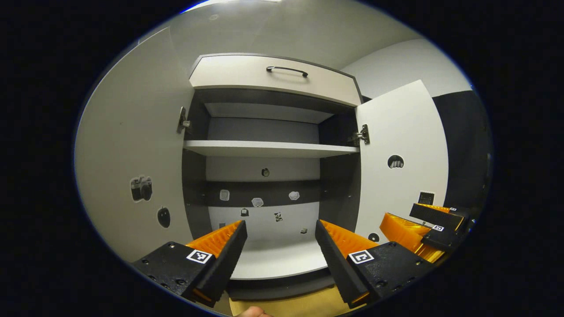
3D dist pixel (380, 102) to pixel (227, 136): 0.545 m
camera proximity pixel (202, 171) vs pixel (360, 117): Pixel (360, 117)
closer one (pixel (380, 102), pixel (359, 256)): Pixel (359, 256)
pixel (309, 191) depth (from camera): 0.596 m
viewer distance to pixel (217, 90): 0.266 m
